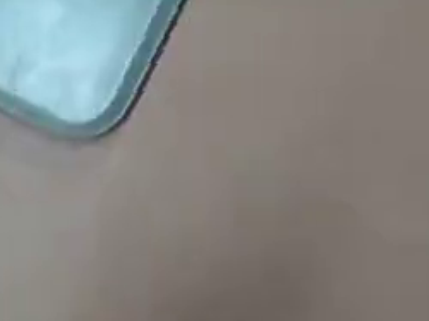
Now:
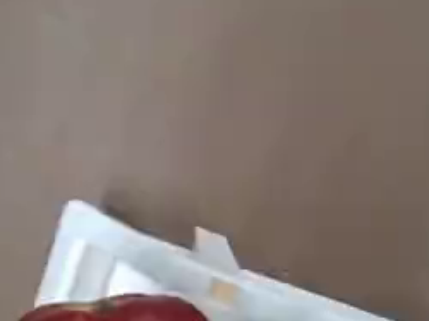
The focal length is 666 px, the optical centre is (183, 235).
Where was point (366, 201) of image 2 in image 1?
out of view
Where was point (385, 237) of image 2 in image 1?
out of view
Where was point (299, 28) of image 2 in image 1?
[293, 256]
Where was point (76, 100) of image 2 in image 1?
[117, 285]
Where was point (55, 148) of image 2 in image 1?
[94, 319]
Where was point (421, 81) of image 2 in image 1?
[376, 307]
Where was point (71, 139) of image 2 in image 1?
[107, 314]
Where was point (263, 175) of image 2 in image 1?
out of view
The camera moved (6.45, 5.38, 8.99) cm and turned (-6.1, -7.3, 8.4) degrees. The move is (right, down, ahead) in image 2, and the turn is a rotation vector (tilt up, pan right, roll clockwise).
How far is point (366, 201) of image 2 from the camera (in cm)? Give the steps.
Match in image 1: out of view, so can't triangulate
Depth ≈ 32.8 cm
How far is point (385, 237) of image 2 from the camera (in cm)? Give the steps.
Match in image 1: out of view, so can't triangulate
Depth ≈ 33.0 cm
